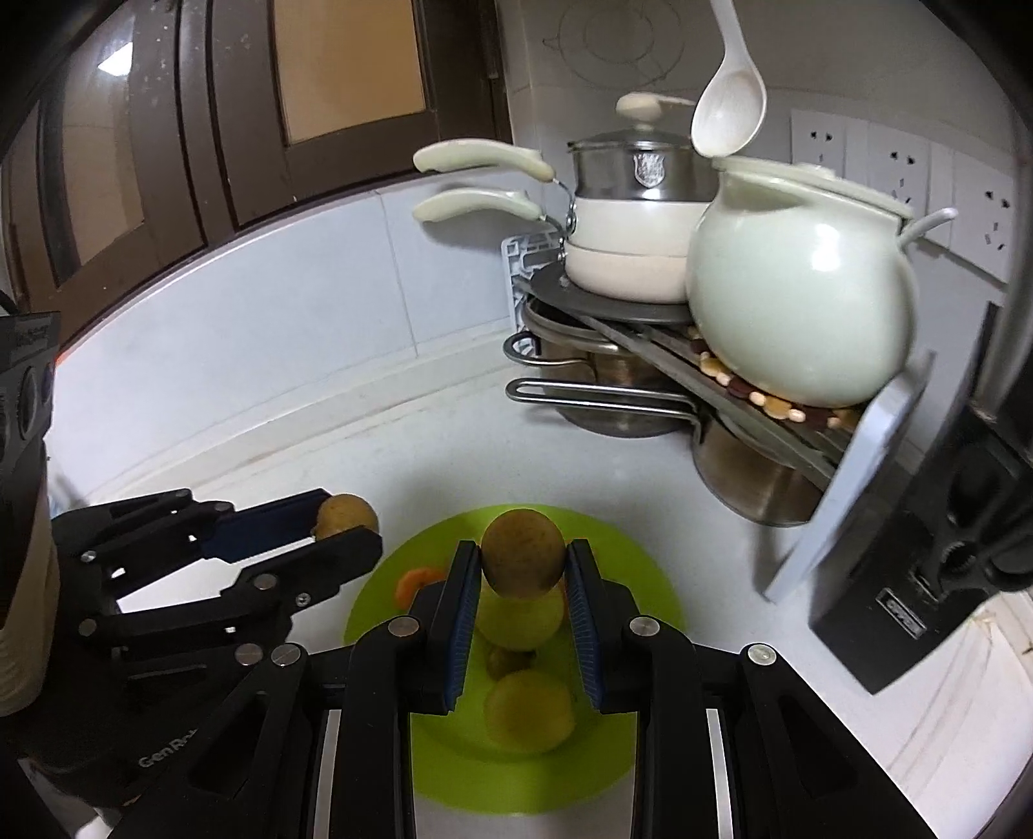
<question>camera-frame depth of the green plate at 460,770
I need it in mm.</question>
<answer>164 mm</answer>
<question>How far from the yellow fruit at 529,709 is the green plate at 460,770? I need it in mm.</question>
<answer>64 mm</answer>
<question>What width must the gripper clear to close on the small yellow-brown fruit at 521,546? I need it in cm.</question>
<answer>2.4 cm</answer>
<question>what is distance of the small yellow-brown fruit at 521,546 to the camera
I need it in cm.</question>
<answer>11.0 cm</answer>
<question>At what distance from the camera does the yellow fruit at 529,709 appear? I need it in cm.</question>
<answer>16.2 cm</answer>
